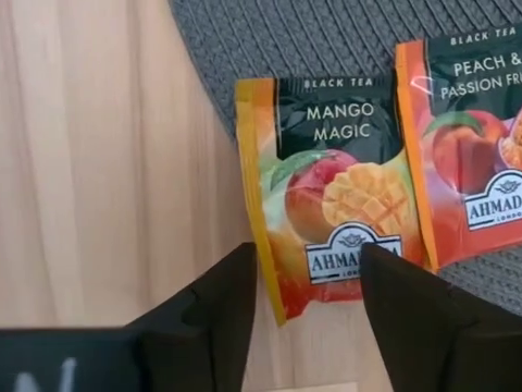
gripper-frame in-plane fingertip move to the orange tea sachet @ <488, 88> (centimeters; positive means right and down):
(6, -5)
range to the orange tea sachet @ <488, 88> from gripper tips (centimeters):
8
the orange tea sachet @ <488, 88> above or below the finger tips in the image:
above
